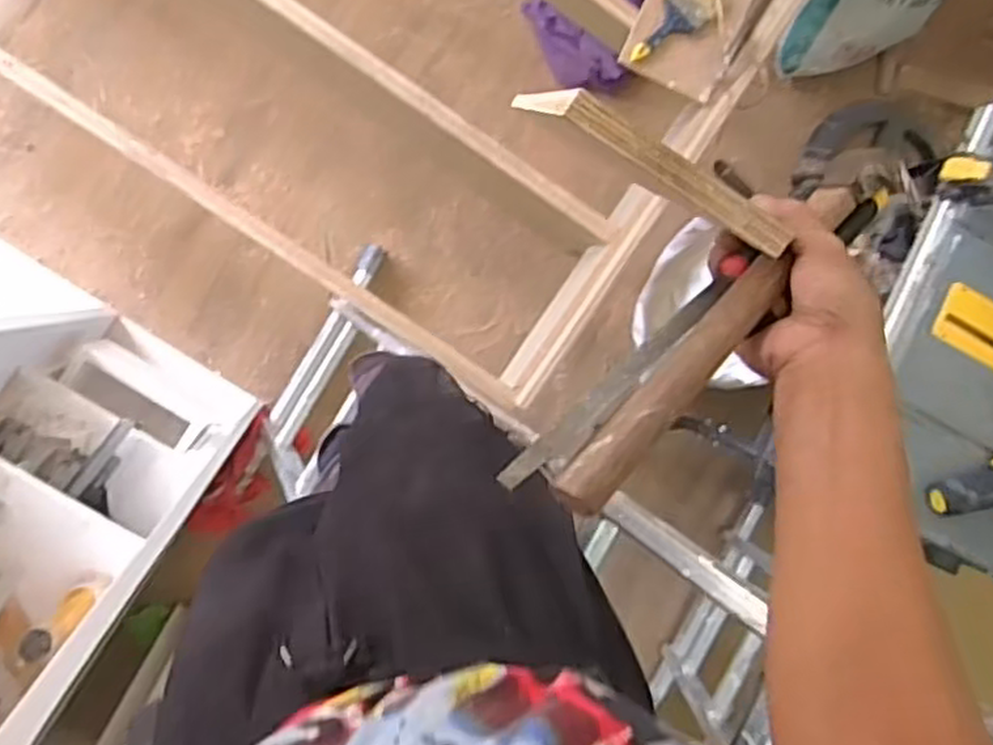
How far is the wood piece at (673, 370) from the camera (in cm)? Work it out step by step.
Edge pixels: (787, 254), (569, 507)
True span ≈ 18.7 cm
Span in pixels = √((787 − 569)² + (507 − 254)²) = 334 px
Focal length ≈ 820 px
Distance from the camera = focal length × true span ÷ span in pixels = 820 × 18.7 ÷ 334 = 45.9 cm
